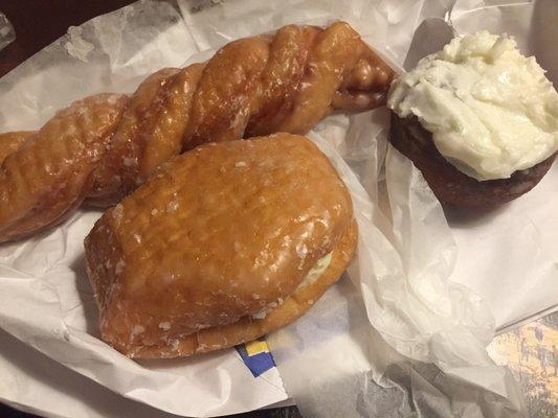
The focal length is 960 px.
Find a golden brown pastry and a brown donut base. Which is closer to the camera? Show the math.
Golden brown pastry: at (219, 247), depth ≈ 38.4 cm
Brown donut base: at (453, 178), depth ≈ 43.3 cm
Comparison: 38.4 < 43.3
Closer to the camera: golden brown pastry
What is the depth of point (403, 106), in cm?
43.3
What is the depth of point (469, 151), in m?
0.416
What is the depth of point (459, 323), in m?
0.413
